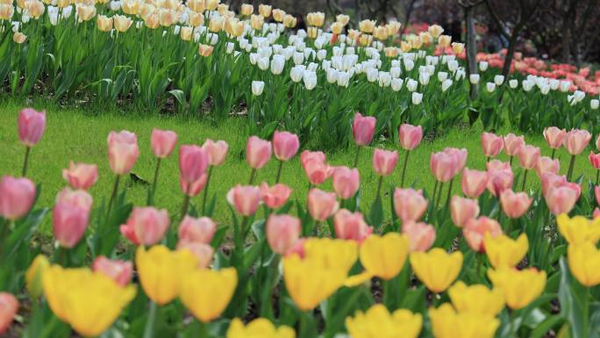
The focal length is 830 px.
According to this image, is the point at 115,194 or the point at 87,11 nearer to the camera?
the point at 115,194

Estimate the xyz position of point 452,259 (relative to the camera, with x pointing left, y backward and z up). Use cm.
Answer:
(-34, -189, -20)

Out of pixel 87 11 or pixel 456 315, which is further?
pixel 87 11

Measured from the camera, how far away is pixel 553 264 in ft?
10.3

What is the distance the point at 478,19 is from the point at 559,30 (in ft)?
6.57

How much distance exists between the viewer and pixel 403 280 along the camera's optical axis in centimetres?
234

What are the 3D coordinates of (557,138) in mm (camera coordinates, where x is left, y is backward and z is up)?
(-1101, -3568, 131)

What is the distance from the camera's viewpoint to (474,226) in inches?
88.0

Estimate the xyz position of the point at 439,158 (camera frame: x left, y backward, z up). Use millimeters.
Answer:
(-459, -2734, 34)

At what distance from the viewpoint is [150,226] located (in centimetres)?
187

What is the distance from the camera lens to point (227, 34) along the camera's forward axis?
7746 mm

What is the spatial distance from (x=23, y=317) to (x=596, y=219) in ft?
5.34

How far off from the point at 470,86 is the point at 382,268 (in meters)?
5.77

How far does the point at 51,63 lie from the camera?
208 inches

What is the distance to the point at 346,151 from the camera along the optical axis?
505cm

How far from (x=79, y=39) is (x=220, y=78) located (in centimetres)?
95

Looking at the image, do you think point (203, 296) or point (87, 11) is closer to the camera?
point (203, 296)

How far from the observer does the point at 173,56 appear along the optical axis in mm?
5852

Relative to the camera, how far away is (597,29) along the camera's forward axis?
14969 millimetres

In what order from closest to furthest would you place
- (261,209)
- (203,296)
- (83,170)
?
(203,296) < (83,170) < (261,209)

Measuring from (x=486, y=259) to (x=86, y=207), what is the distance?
1424mm

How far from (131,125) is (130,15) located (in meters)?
3.01

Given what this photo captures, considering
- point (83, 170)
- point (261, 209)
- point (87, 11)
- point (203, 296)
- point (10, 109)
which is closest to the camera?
point (203, 296)
